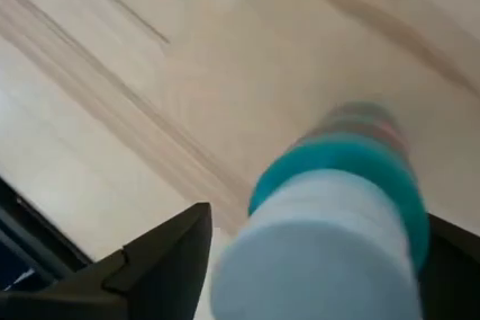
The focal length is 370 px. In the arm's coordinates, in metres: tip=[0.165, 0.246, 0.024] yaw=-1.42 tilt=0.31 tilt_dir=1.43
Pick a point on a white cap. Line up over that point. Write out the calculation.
White cap: at (308, 278)
Going straight down, the gripper lands at: (307, 219)
Error right in the picture ~ 0.010 m
Error up in the picture ~ 0.015 m, ignoring height (the point only appears below the landing spot because of the viewpoint)
Picture right, in the arm's axes = (cos(yaw), sin(yaw)) = (cos(-1.42), sin(-1.42)) = (0.150, -0.989)
Picture up, in the arm's axes = (-sin(yaw), cos(yaw)) = (0.989, 0.150)
Move = error right * picture right + error up * picture up = 0.010 * (0.150, -0.989) + 0.015 * (0.989, 0.150) = (0.016, -0.008) m
New position = tip + move = (0.165, 0.246) + (0.016, -0.008) = (0.181, 0.238) m
Distance to move = sqrt(0.016**2 + (-0.008)**2) = 0.018 m
Lined up before moving (within 0.02 m)? 0.018 < 0.02, so yes
